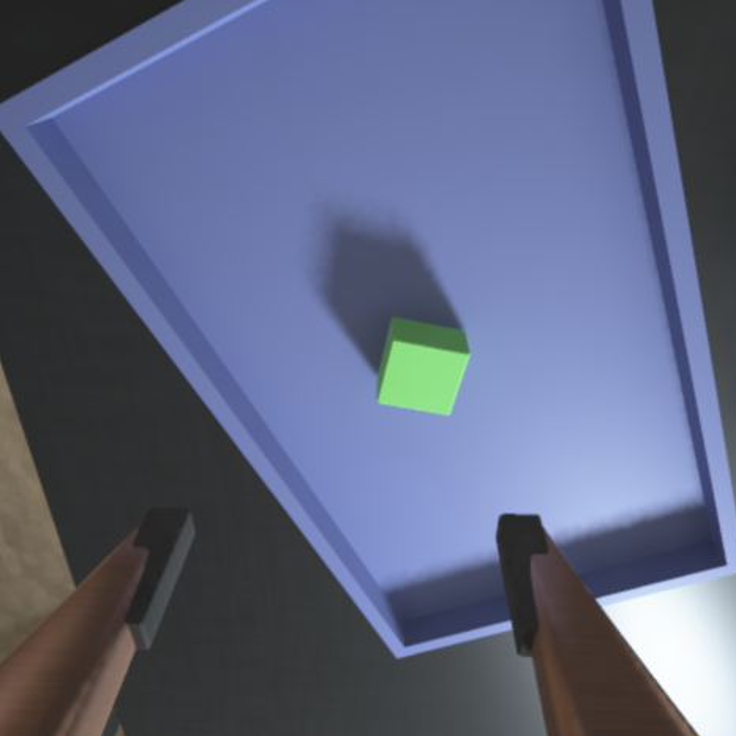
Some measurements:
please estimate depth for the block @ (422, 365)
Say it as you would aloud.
twenty-two centimetres
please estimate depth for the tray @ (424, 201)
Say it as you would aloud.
twenty-one centimetres
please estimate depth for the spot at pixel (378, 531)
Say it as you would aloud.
thirty centimetres
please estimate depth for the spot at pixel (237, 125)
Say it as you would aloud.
nineteen centimetres
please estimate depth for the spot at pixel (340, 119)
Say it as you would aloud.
nineteen centimetres
